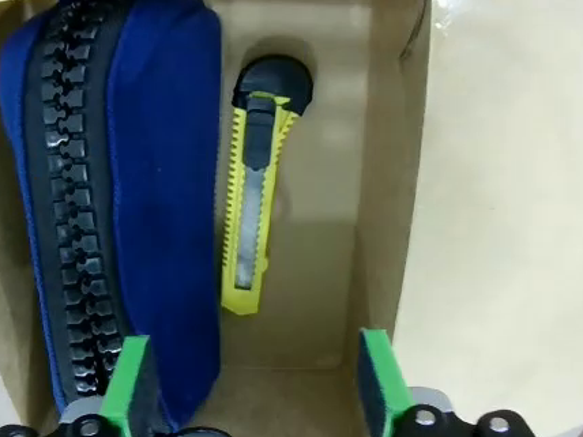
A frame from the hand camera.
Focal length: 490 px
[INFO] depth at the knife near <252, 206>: 258 mm
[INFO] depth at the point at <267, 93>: 232 mm
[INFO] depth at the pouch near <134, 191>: 164 mm
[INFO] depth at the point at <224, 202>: 262 mm
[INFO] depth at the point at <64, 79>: 143 mm
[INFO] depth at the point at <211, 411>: 260 mm
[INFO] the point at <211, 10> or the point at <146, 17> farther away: the point at <211, 10>
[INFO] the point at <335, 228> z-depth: 272 mm
